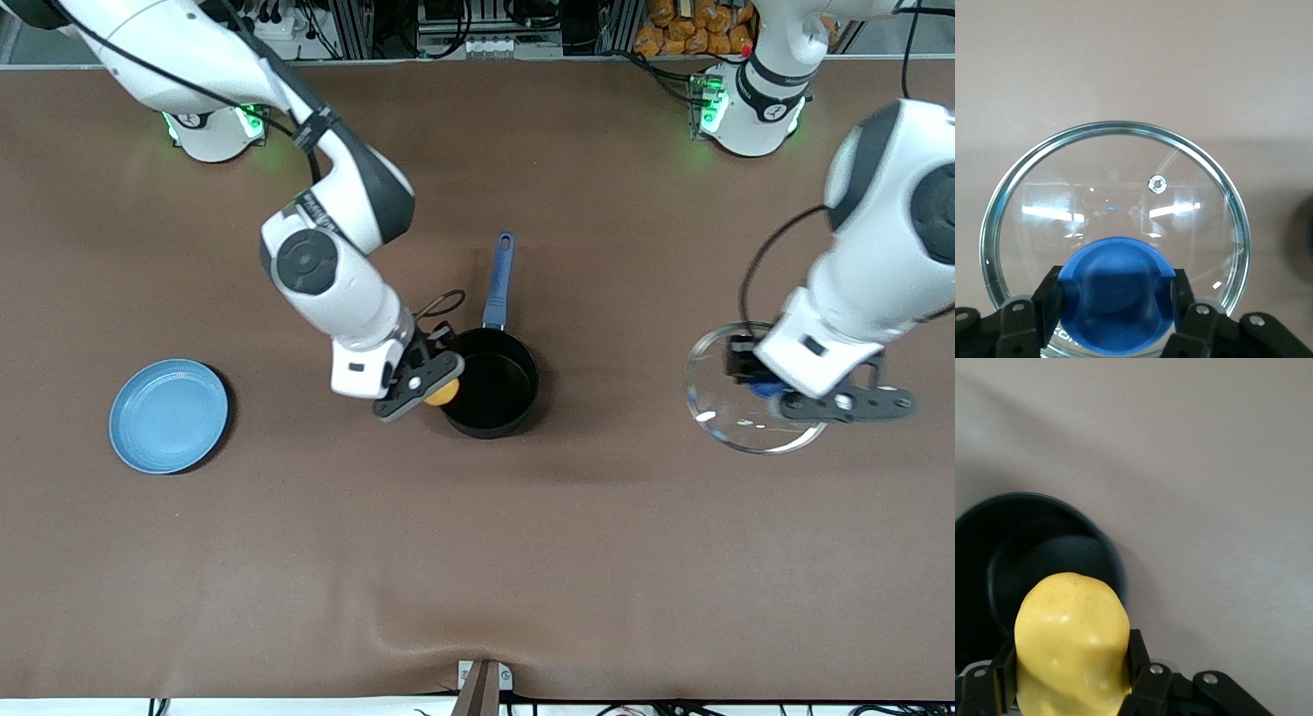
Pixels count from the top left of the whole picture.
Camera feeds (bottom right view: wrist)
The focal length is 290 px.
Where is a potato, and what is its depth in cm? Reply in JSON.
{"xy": [1070, 643], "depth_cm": 12.3}
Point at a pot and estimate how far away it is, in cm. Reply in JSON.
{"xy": [973, 582], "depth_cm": 29.3}
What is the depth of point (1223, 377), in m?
0.282
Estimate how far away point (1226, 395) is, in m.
0.280
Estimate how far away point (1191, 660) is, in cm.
27.3
